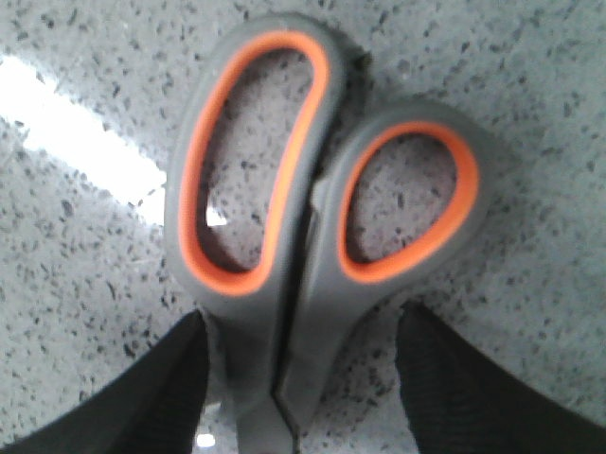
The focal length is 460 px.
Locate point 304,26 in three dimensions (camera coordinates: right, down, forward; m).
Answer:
(0.000, -0.043, 0.104)

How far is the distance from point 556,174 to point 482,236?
0.025m

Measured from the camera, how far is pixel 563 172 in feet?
0.408

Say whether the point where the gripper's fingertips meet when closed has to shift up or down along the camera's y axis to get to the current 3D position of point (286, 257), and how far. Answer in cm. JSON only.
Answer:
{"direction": "up", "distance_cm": 2.2}

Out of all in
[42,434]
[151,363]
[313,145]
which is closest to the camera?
[42,434]

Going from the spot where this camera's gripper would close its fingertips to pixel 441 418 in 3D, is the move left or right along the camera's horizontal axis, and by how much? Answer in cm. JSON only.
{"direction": "right", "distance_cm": 2.5}

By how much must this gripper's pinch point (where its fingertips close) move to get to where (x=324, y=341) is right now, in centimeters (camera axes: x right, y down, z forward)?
(0.4, 0.1, 0.4)

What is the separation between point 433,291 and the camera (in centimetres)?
12.9

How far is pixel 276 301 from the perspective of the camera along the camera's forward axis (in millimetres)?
117

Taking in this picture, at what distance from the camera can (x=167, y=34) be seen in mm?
116

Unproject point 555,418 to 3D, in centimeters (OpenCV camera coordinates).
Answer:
(3.6, 2.9, 6.7)

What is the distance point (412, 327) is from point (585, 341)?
63 millimetres

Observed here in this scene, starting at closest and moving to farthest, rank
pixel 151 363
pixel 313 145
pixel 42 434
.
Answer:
pixel 42 434 → pixel 151 363 → pixel 313 145

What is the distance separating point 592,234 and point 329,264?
0.240 ft

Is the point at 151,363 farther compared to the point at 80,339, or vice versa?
the point at 80,339

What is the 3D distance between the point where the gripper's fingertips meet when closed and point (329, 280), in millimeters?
17

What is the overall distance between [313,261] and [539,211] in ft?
0.206

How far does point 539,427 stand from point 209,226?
0.088m

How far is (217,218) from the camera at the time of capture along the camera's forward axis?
0.124 metres

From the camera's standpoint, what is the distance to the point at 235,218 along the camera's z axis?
12.4cm

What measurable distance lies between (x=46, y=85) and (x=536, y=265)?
0.450ft

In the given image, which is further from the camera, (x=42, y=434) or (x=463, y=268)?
(x=463, y=268)

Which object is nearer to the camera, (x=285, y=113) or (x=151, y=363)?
(x=151, y=363)

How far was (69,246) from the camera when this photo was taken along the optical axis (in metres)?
0.125

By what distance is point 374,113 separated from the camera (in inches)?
4.45

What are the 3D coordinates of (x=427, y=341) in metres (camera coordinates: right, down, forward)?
(0.024, 0.025, 0.094)

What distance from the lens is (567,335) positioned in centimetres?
13.2
